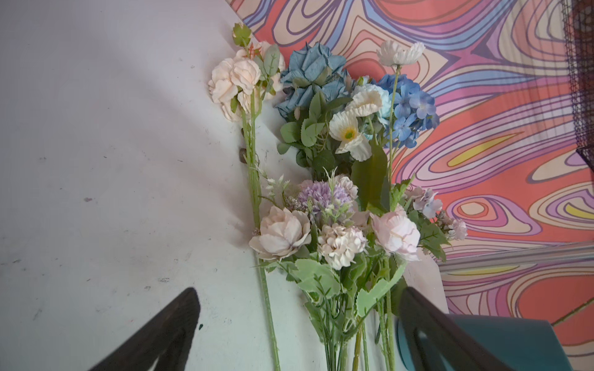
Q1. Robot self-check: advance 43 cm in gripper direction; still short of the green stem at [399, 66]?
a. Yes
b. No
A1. b

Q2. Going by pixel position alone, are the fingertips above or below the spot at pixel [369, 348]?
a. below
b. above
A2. b

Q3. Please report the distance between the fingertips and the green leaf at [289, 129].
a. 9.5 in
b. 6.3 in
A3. a

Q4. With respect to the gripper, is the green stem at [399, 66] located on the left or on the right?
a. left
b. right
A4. b

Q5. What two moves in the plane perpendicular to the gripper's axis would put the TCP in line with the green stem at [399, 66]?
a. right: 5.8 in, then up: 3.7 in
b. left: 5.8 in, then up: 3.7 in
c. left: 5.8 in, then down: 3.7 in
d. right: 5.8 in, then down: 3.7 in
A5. a

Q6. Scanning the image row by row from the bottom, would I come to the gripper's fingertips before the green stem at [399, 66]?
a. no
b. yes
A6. b

